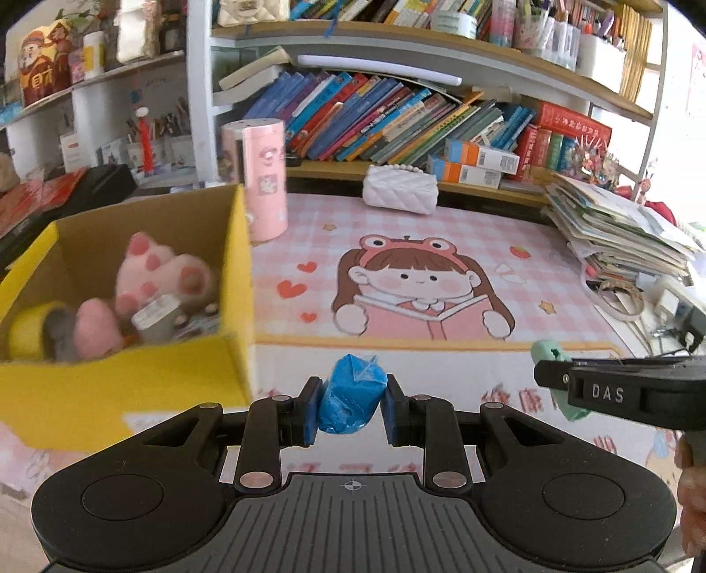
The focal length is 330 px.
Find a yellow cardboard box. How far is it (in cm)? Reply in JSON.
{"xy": [133, 388], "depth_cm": 15.2}
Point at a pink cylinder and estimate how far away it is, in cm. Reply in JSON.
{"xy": [256, 181], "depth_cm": 38.5}
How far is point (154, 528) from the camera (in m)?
0.040
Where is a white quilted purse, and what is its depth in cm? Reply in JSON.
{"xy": [399, 190], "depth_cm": 51.0}
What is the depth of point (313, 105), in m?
0.559
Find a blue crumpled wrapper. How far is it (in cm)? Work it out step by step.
Pixel: (351, 399)
Edge pixels: (342, 434), (363, 358)
Apparent span = sqrt((363 - 342)^2 + (434 - 358)^2) = 79 px
True span: about 3.1 cm
Depth = focal length * true span / apparent span = 330 * 3.1 / 79 = 12.9 cm
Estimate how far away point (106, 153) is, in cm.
63.0
